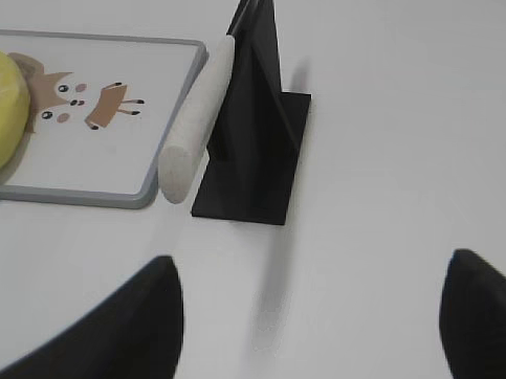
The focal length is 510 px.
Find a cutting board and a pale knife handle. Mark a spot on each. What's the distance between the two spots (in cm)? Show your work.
Cutting board: pixel (109, 94), depth ≈ 50.1 cm
Pale knife handle: pixel (190, 133), depth ≈ 27.2 cm
Offset in the image plane ≈ 14.8 cm
Depth offset = 50.1 - 27.2 = 22.9 cm
Distance = √(offset in the image plane² + depth offset²) = √(14.8² + 22.9²) = 27.3 cm
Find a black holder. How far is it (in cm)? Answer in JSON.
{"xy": [258, 133], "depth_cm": 40.7}
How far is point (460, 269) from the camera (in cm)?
10.8
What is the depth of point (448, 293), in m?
0.12
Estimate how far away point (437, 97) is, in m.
0.50
